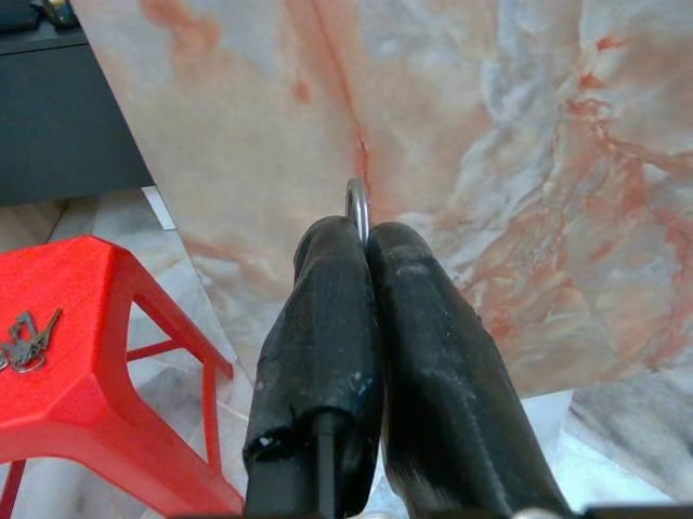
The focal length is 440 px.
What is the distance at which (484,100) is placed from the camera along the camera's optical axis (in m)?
0.261

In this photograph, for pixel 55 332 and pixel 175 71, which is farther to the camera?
pixel 55 332

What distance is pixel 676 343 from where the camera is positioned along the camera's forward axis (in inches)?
18.96

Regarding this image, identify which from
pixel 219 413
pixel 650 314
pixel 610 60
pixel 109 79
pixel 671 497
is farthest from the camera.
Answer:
pixel 219 413

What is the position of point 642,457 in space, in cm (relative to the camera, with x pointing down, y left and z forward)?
(35.8, -53.1, 76.5)

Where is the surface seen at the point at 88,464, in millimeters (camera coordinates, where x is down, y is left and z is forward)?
(209, 255, 436)

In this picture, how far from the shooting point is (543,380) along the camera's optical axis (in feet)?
1.594

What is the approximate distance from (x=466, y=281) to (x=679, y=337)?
302 mm

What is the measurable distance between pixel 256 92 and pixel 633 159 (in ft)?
0.872

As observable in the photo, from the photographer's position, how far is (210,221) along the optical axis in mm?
286

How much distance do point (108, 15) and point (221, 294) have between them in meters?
0.190

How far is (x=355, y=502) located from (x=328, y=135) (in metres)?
0.225

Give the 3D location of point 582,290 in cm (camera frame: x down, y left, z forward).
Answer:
(3.1, -21.8, 39.5)

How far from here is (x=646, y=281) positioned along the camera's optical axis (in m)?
0.403

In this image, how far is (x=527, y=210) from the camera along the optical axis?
0.322 meters

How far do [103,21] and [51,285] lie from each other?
1.432ft

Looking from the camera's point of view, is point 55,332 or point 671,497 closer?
point 55,332

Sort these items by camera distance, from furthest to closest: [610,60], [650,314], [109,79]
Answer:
[650,314]
[610,60]
[109,79]

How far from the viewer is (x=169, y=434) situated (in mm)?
577

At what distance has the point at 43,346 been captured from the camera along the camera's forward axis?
1.514ft

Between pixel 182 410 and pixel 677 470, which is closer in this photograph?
pixel 677 470

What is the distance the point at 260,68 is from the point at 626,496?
870mm

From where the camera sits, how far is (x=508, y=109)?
0.879ft
